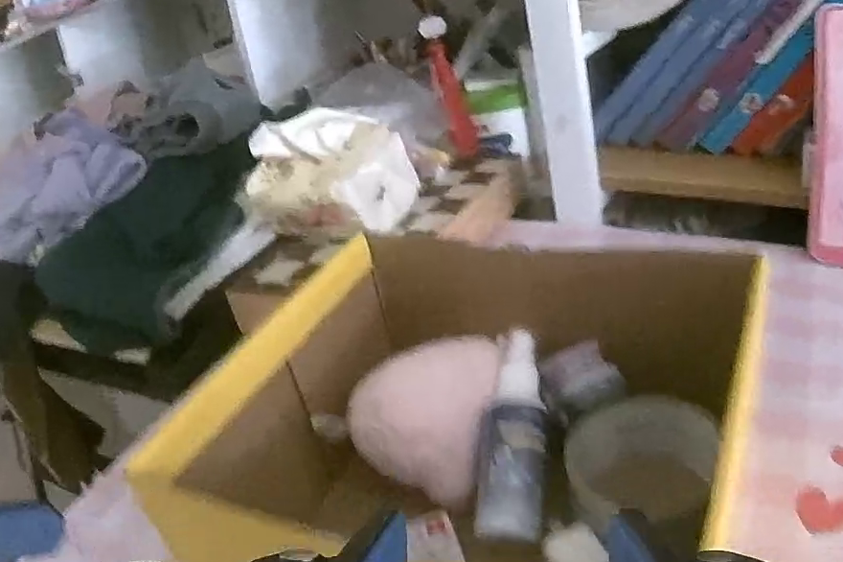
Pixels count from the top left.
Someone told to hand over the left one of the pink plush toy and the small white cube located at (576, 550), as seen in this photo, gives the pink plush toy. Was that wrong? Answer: No.
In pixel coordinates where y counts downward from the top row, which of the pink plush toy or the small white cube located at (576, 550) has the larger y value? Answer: The small white cube.
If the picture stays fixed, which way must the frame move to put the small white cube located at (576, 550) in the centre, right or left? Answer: Right.
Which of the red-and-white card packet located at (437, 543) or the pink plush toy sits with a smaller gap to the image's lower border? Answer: The red-and-white card packet.
